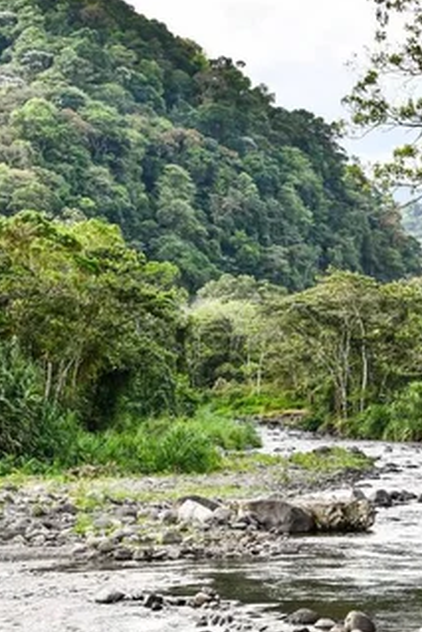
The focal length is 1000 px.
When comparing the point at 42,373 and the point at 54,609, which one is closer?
the point at 54,609

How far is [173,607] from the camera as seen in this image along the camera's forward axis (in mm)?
12824

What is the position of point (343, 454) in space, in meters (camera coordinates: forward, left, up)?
(36.59, -4.89, -5.12)

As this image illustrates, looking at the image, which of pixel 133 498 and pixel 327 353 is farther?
pixel 327 353

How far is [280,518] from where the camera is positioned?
20.2m

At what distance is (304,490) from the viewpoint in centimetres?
2745

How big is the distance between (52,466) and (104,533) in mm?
8946

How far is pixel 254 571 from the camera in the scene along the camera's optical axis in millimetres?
15484

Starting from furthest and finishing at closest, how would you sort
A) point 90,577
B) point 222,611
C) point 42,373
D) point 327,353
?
point 327,353
point 42,373
point 90,577
point 222,611

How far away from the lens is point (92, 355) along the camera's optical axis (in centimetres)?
3448

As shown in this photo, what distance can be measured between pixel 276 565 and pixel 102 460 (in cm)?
1432

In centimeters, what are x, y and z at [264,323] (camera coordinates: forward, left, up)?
(5968, -320, -48)

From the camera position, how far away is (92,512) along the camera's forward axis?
21.4 metres

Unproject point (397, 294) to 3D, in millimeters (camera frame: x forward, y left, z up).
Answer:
(54580, -10239, 1197)

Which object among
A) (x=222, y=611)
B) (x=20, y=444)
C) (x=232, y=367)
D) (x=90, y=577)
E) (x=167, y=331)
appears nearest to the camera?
(x=222, y=611)

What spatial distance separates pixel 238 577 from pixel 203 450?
1631cm

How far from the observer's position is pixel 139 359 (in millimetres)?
35243

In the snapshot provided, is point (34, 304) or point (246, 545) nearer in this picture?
point (246, 545)

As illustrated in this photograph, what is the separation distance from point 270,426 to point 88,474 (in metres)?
34.8

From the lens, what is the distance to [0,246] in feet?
105

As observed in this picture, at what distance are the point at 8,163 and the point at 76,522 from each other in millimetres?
61199

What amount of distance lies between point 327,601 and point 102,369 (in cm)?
2293

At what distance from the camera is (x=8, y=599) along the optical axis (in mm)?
13476
